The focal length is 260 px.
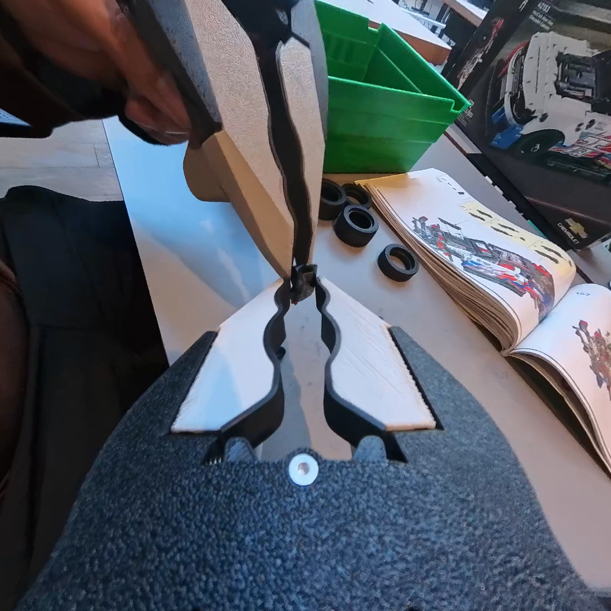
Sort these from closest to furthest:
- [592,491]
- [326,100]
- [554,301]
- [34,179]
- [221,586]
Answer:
1. [221,586]
2. [326,100]
3. [592,491]
4. [554,301]
5. [34,179]

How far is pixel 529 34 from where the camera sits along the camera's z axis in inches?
17.39

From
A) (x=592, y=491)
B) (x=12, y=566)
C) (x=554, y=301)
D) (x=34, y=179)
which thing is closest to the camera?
(x=12, y=566)

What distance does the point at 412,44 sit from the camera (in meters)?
0.564

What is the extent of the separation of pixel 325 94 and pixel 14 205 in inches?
14.48

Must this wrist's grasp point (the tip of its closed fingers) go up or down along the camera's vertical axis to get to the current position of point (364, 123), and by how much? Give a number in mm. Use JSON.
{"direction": "up", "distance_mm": 184}

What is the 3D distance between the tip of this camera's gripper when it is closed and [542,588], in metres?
0.133

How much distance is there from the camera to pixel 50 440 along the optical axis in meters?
0.194

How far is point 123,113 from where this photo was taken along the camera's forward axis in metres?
0.153

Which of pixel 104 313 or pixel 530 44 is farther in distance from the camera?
pixel 530 44

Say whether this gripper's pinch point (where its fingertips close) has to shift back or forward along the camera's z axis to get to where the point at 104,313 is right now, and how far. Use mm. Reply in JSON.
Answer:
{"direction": "forward", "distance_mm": 109}

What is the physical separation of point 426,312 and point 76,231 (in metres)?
0.396

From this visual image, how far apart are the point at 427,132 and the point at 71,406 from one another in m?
0.475

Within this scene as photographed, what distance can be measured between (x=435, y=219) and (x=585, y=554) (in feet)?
1.092

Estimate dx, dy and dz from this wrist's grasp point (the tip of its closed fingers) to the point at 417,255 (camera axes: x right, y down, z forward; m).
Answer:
(0.133, -0.045, 0.149)

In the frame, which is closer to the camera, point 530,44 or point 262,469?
point 262,469

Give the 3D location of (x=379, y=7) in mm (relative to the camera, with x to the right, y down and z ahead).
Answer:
(173, -699, 601)

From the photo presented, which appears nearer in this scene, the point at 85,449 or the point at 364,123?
the point at 85,449

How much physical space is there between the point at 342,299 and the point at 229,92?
0.286ft

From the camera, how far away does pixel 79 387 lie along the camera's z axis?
0.715 ft

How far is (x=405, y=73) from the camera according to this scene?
36.7 cm

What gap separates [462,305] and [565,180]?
37.9cm

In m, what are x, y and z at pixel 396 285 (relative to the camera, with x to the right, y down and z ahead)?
(0.097, -0.021, 0.271)

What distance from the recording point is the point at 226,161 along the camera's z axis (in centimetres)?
9.4

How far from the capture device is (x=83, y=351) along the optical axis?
9.20 inches

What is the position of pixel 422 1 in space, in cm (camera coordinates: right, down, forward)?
(166.9, -435.7, 366.9)

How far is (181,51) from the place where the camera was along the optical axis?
0.077 m
